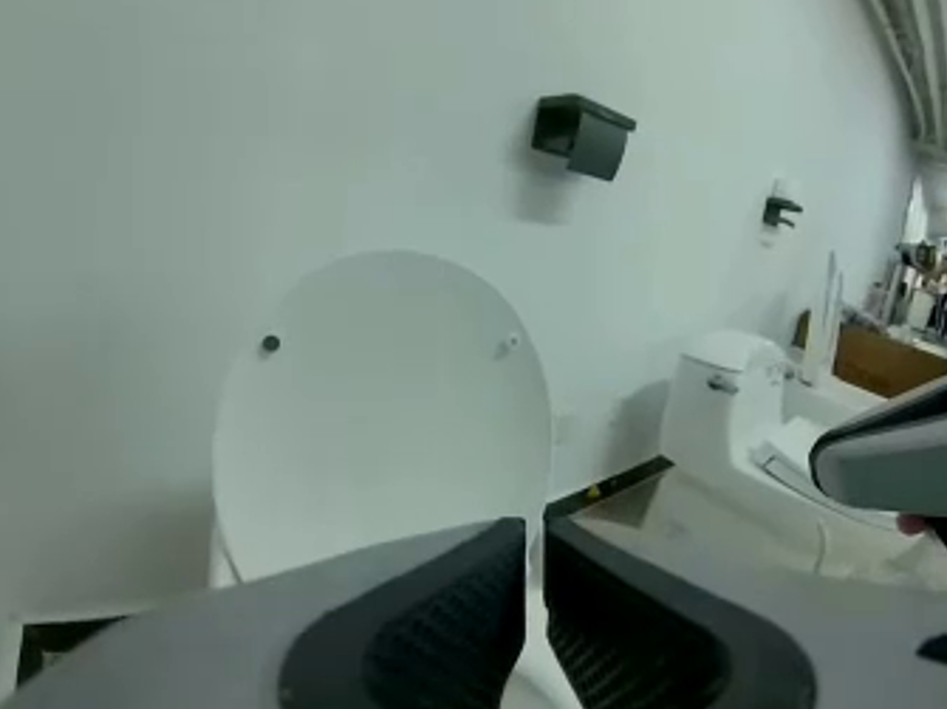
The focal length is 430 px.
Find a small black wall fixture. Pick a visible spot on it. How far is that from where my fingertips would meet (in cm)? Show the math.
Where the fingertips would meet: pixel (557, 508), depth ≈ 11.0 cm
Small black wall fixture: pixel (575, 128), depth ≈ 71.6 cm
Forward = object depth - fingertip depth = 71.6 - 11.0 = 60.6 cm
Right of the fingertips ≈ 7.5 cm
Down from the fingertips ≈ -37.9 cm
Total distance = sqrt(forward^2 + right^2 + down^2) = sqrt(60.6^2 + 7.5^2 + (-37.9)^2) = 71.9 cm
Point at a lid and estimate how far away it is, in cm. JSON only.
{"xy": [388, 408], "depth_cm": 42.1}
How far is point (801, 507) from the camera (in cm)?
81.9
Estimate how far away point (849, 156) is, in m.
2.004
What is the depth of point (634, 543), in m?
0.086
